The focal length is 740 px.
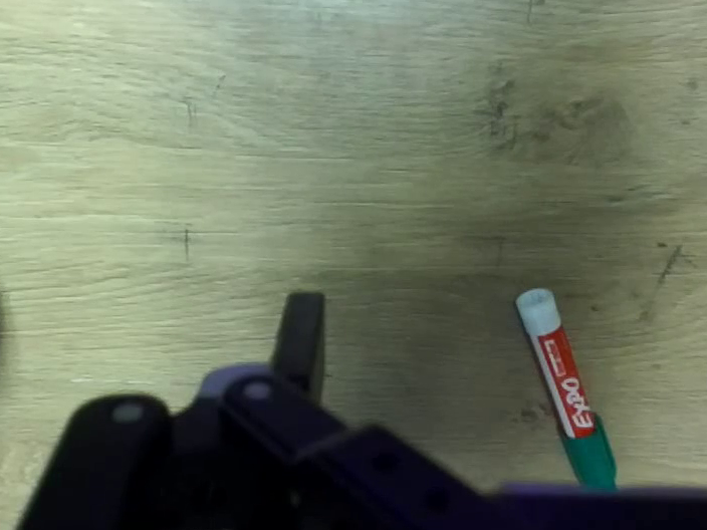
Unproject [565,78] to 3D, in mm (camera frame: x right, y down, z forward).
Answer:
(97, -85, 333)

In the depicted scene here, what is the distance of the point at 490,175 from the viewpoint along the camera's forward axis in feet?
1.14

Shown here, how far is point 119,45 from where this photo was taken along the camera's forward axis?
32.6cm

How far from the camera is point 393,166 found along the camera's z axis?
0.35m

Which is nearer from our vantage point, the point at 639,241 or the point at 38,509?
the point at 38,509

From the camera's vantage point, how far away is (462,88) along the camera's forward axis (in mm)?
334

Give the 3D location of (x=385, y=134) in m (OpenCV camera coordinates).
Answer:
(0.015, -0.061, 0.341)

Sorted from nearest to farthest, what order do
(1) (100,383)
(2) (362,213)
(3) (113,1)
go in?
(3) (113,1), (2) (362,213), (1) (100,383)

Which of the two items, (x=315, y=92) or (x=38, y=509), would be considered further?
(x=315, y=92)

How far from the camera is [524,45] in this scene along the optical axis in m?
0.33

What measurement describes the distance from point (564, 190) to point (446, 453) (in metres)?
0.16

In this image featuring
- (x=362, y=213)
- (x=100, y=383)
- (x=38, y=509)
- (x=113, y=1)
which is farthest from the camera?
(x=100, y=383)

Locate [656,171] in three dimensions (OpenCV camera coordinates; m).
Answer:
(0.145, -0.045, 0.349)

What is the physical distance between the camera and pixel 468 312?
0.38m

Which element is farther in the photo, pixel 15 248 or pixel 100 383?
pixel 100 383

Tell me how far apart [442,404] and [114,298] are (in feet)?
0.58

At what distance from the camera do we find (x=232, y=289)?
1.203 ft

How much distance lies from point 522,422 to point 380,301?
106 mm

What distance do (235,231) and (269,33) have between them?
0.307ft

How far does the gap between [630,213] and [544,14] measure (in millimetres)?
105

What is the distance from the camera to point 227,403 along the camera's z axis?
0.11 metres

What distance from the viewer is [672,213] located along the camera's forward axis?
14.06 inches

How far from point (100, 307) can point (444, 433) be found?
0.19 meters
